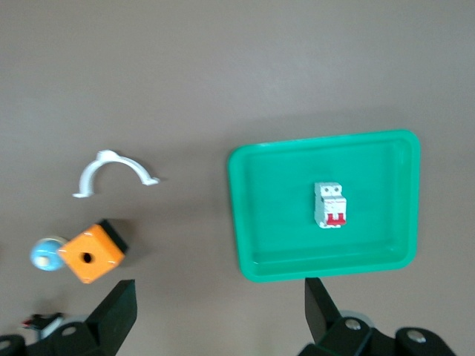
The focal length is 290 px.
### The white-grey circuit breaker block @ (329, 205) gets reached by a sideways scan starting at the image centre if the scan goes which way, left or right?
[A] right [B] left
A

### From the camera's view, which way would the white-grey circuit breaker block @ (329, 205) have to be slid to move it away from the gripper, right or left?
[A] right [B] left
A

